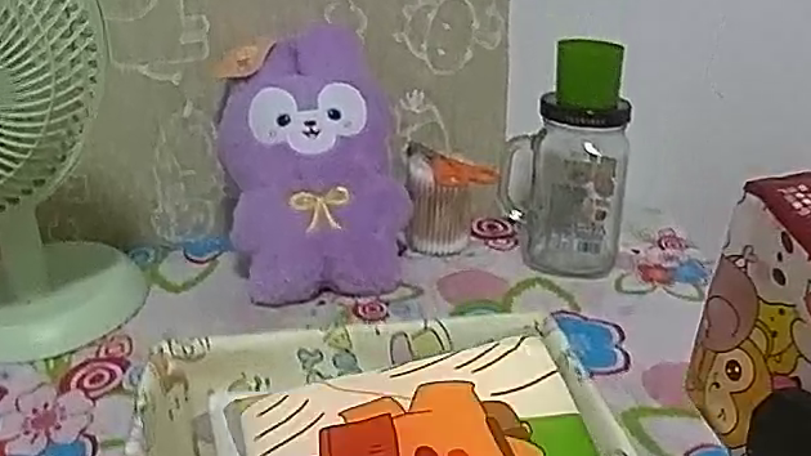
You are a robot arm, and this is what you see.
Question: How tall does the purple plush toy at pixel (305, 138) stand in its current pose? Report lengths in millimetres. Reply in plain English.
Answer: I'd say 168 mm.

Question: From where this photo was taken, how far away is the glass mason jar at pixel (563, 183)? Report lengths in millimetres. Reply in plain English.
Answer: The glass mason jar at pixel (563, 183) sits about 617 mm away.

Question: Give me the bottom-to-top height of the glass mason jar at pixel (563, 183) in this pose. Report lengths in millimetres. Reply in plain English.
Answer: Its top is 134 mm up.

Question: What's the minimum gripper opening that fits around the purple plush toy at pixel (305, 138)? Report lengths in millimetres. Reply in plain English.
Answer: It's about 125 mm across.

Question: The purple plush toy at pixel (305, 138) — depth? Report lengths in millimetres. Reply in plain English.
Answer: Around 582 mm.

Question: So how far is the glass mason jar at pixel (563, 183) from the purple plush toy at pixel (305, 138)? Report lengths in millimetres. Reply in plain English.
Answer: Close to 203 mm.

